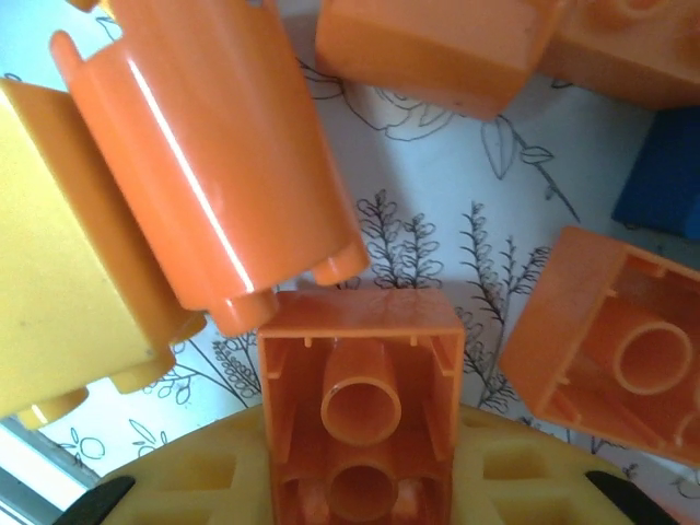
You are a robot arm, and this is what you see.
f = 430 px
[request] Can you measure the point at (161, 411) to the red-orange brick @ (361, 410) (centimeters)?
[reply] 5.0 centimeters.
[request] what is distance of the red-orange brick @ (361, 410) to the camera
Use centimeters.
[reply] 7.3 centimeters.
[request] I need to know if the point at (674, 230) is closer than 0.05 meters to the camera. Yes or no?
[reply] No.
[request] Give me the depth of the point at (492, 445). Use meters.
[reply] 0.072 meters.
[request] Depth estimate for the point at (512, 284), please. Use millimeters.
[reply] 89 millimeters.
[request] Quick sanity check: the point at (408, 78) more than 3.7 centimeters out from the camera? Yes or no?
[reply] Yes.
